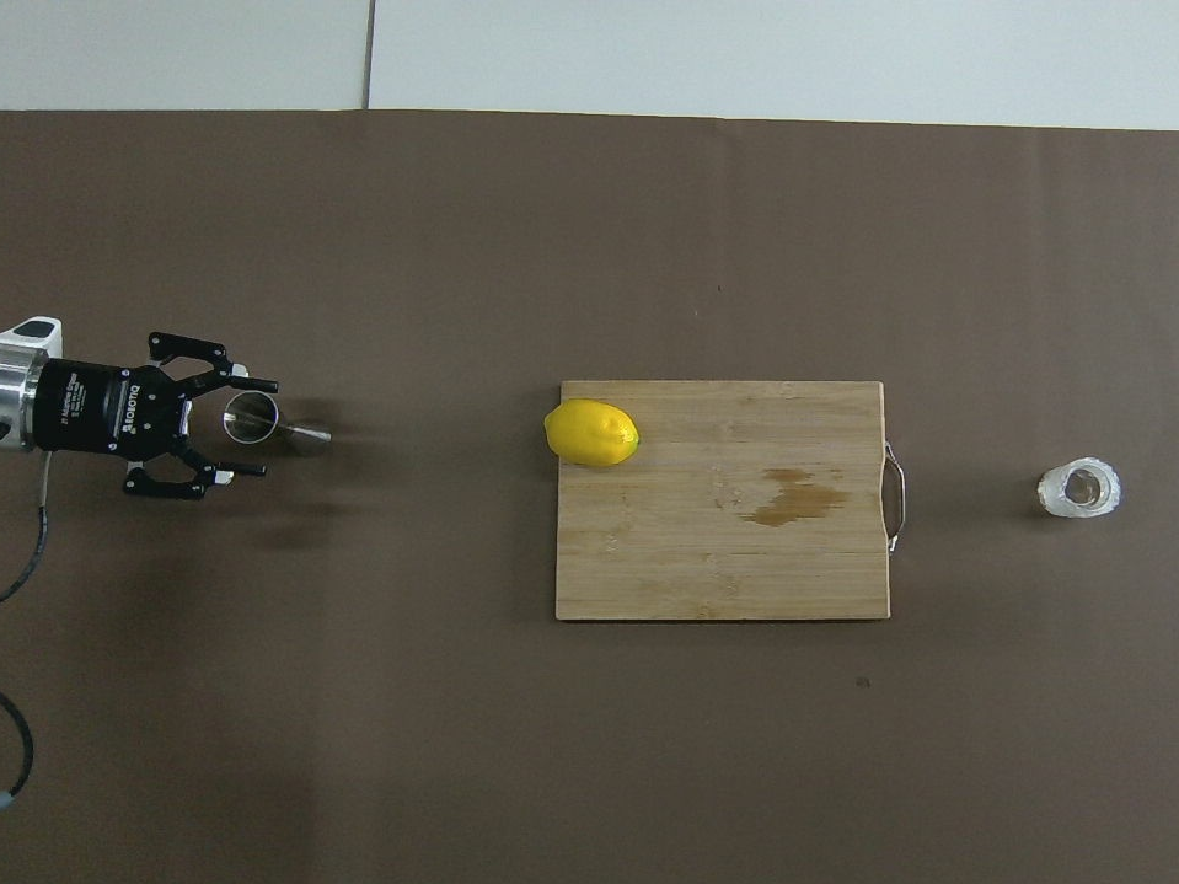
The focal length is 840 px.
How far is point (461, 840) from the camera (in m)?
0.82
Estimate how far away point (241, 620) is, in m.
0.85
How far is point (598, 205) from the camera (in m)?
0.92
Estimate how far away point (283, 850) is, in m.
0.81
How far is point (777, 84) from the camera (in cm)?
94.1
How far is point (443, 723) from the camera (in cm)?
83.9
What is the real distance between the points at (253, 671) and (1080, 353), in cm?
90.8
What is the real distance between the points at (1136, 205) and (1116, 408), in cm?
22.9
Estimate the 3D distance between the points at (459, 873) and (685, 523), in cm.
40.3
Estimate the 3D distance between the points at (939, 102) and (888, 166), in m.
0.10
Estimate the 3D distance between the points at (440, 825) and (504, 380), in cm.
44.7
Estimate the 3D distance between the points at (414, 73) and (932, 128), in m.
0.58
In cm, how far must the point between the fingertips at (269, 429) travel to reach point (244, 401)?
3.7
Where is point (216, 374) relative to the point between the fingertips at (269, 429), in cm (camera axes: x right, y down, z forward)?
-3.4, -4.9, -2.4
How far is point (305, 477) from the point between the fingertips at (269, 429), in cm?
9.8
